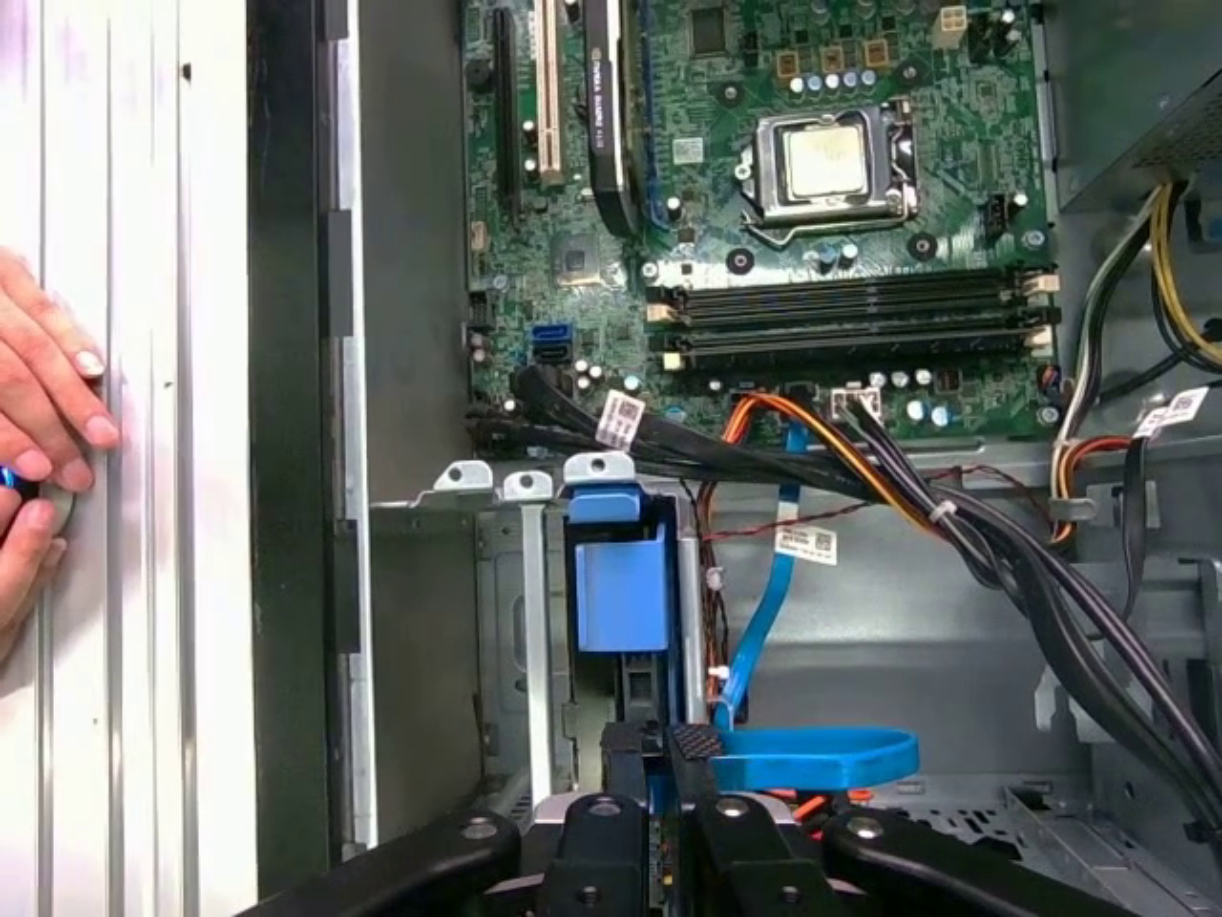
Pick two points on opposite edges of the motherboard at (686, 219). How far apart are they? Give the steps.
Real size ≈ 24.8 cm
Edge pixels: (468, 219), (1049, 219)
Apparent size = 1049 - 468 = 581 px
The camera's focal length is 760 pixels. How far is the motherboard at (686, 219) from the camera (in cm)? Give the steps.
Depth = focal length · real size / apparent size = 760 · 24.8 / 581 = 32.4 cm
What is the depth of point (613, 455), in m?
0.184
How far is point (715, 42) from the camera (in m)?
0.332
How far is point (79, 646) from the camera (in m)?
0.381
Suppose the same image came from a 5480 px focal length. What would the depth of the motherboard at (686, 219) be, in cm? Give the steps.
Depth = focal length · real size / apparent size = 5480 · 24.8 / 581 = 233.9 cm
